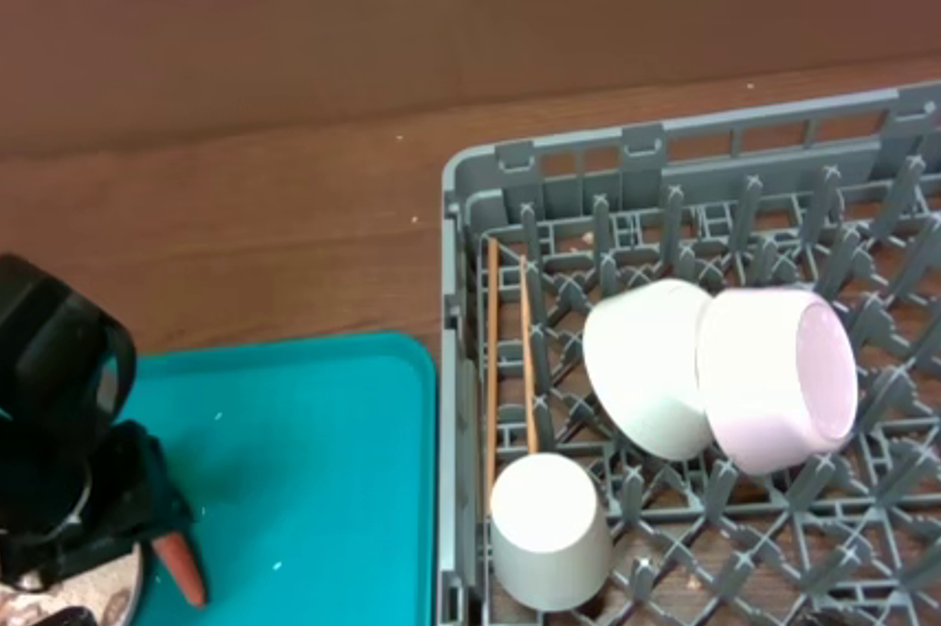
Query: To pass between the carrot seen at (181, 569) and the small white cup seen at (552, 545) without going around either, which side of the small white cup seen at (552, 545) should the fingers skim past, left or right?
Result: left
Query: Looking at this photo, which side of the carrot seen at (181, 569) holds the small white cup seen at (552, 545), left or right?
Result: right
